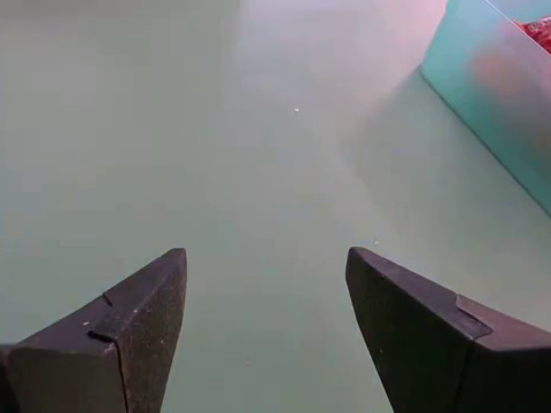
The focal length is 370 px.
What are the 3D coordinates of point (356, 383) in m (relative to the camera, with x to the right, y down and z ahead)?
(0.037, 0.083, 0.179)

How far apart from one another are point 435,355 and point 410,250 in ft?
0.498

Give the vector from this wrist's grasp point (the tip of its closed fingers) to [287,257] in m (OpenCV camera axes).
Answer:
(0.006, 0.008, 0.090)

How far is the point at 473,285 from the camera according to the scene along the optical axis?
21.6 cm

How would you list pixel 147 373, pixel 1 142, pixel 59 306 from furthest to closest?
pixel 1 142
pixel 59 306
pixel 147 373

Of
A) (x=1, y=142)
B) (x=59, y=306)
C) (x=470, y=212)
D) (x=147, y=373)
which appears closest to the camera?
(x=147, y=373)

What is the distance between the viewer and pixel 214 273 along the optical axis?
188 millimetres

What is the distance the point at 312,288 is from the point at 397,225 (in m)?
0.066

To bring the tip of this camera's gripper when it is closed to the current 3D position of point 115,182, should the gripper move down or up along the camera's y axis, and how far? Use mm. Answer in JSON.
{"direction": "up", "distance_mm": 32}

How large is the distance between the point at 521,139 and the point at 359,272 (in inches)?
7.59

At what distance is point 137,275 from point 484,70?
0.247 m

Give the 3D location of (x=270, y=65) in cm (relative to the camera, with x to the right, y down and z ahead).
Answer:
(-0.4, -9.9, 26.6)

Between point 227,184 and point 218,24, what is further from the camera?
point 218,24

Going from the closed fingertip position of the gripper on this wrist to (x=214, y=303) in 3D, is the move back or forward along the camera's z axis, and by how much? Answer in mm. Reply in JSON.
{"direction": "forward", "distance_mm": 71}

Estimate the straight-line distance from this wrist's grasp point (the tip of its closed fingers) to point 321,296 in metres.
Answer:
0.092

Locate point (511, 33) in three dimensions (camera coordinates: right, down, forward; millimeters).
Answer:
(131, -97, 221)

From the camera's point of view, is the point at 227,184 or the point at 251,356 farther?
the point at 227,184

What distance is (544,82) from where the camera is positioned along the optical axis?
21.4 centimetres

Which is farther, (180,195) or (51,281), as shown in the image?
(180,195)

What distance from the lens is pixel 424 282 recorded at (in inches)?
3.40

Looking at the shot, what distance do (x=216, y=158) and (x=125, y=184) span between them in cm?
5.3

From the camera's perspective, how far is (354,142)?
0.246 m

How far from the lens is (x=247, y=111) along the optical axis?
0.241 m

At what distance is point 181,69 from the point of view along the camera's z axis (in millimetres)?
248

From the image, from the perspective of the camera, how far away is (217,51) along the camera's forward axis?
263 mm

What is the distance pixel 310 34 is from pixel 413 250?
0.179 m

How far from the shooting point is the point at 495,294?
21.6 cm
